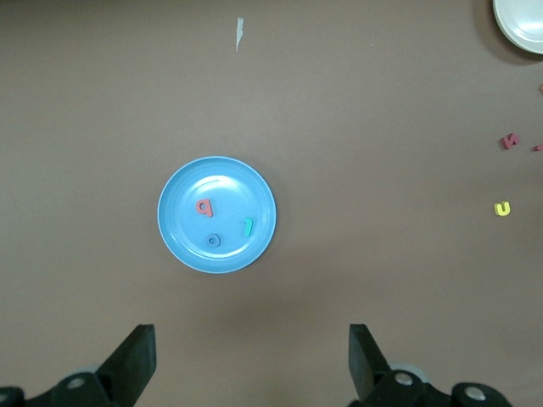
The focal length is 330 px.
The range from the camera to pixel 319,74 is 0.563 metres.
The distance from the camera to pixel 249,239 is 0.571 metres.
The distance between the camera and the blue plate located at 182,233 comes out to 0.565 metres.
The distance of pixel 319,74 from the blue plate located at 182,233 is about 0.361 metres.
